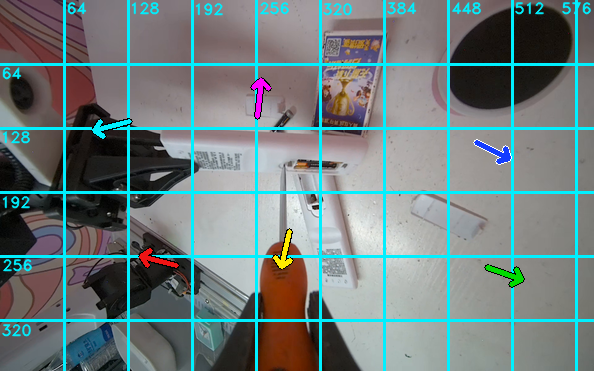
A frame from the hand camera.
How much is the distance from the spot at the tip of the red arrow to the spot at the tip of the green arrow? 73 centimeters.
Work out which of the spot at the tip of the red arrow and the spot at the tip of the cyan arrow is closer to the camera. The spot at the tip of the cyan arrow.
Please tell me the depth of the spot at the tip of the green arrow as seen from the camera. 19 centimeters.
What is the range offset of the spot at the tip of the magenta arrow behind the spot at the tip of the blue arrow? 9 centimeters.
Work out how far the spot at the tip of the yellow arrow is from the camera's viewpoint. 10 centimeters.
